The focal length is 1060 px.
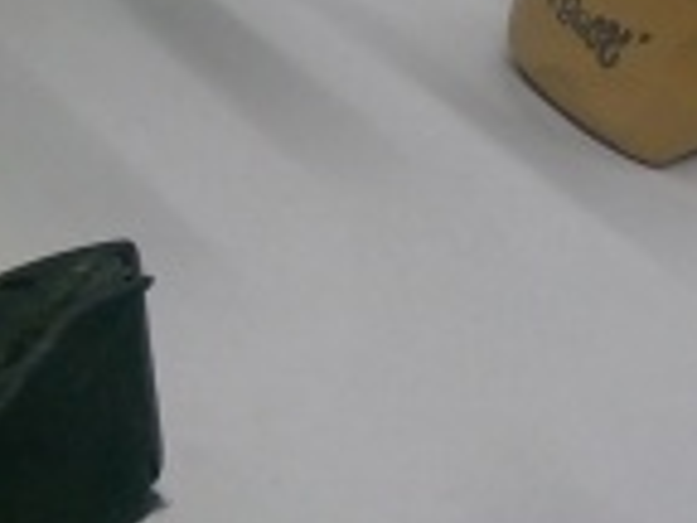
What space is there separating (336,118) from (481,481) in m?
0.126

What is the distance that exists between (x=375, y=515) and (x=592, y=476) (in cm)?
4.6

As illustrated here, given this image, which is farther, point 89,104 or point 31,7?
point 31,7

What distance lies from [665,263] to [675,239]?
0.013 m

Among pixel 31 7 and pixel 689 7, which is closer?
pixel 689 7

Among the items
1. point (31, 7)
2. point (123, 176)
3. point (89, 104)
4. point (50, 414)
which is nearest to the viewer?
point (50, 414)

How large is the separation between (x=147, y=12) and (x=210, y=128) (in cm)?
6.1

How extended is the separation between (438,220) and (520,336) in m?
0.043

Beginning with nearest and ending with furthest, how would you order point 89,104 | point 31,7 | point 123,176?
point 123,176 < point 89,104 < point 31,7

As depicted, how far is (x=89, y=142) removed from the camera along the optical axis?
10.48 inches

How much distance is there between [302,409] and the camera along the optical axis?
8.36 inches

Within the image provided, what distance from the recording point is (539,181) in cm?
29.1

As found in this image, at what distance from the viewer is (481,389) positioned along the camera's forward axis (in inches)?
8.81

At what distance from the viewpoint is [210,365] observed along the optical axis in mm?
218

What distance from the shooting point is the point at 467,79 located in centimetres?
32.6

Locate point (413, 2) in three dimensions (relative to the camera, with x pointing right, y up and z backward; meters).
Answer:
(0.023, 0.089, -0.362)

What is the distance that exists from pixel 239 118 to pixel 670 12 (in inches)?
4.73

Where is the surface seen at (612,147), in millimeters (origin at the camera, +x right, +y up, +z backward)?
(81, 35, -312)

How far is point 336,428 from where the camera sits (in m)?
0.210

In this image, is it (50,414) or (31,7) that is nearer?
(50,414)

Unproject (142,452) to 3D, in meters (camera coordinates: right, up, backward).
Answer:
(-0.016, -0.015, -0.091)

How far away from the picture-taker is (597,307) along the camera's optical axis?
0.828 feet

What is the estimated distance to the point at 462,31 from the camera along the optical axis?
0.354 meters
